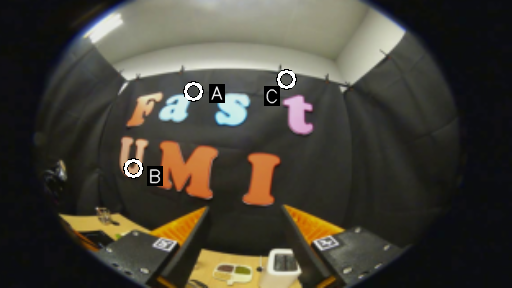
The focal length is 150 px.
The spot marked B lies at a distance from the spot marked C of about 43.6 inches.
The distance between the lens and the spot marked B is 24.5 inches.
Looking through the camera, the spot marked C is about 29.6 inches away.
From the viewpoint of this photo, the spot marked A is 28.8 inches away.
